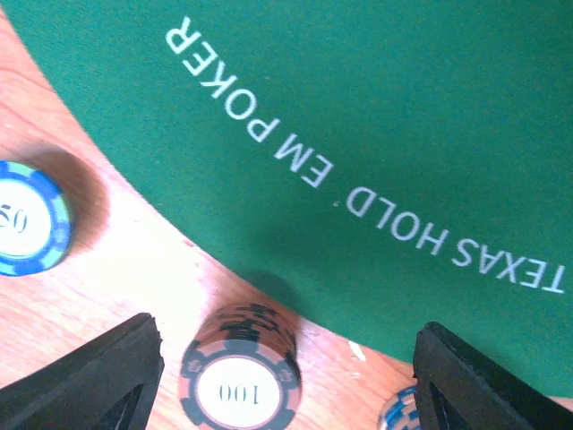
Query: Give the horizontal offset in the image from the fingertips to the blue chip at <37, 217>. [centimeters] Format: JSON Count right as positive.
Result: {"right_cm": -8.6}
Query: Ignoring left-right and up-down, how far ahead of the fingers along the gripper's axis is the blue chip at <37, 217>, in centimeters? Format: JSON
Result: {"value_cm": 3.3}
